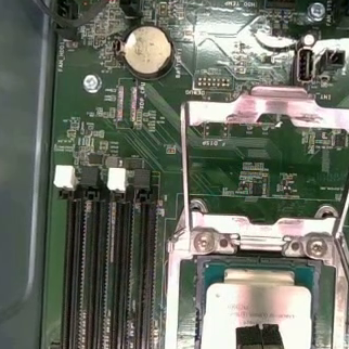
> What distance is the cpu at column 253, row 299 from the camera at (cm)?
Approximately 17.1 centimeters
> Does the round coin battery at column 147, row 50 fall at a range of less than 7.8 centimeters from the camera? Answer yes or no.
No
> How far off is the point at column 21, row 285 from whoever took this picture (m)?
Approximately 0.178 meters
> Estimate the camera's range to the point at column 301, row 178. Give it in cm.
Approximately 17.7 centimeters
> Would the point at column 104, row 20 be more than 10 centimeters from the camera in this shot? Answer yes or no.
Yes
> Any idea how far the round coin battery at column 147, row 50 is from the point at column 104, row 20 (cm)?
Approximately 2.5 centimeters
